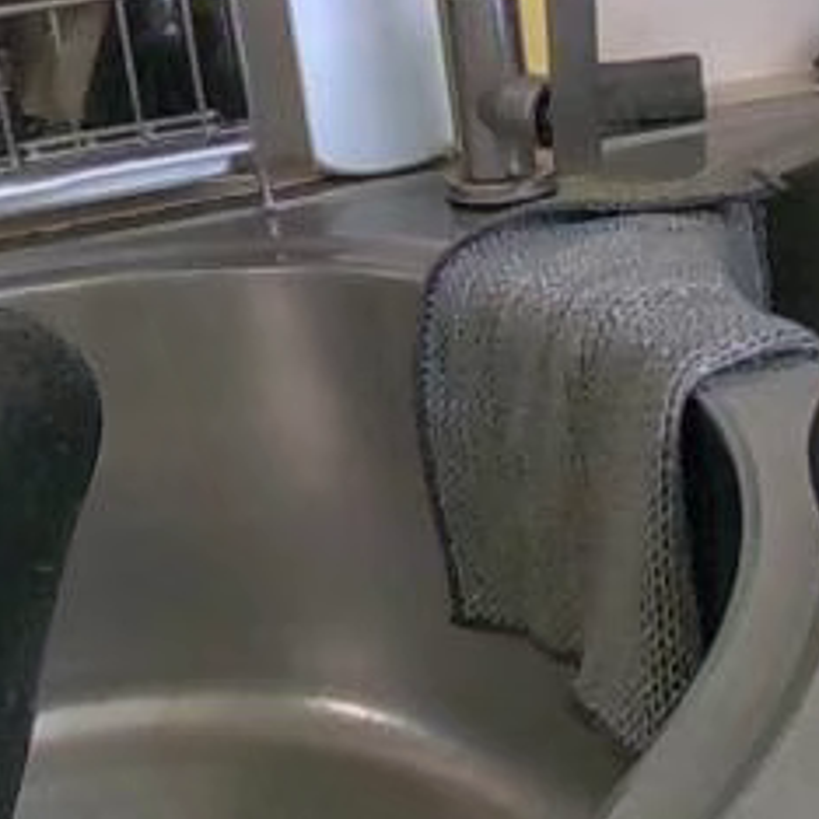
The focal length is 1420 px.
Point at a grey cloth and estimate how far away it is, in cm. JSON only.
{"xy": [589, 309], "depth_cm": 36.6}
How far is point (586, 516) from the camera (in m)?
0.36
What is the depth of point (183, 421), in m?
0.47
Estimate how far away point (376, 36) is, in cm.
52.6
